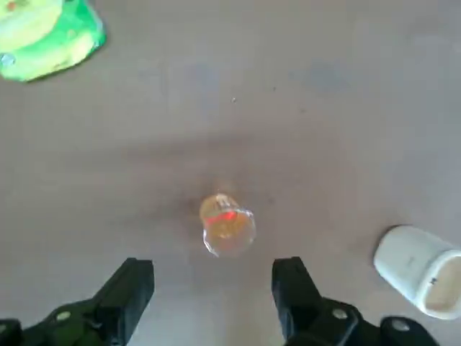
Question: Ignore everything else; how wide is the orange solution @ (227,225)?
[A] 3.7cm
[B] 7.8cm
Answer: B

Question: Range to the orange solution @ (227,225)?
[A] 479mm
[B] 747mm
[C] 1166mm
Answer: A

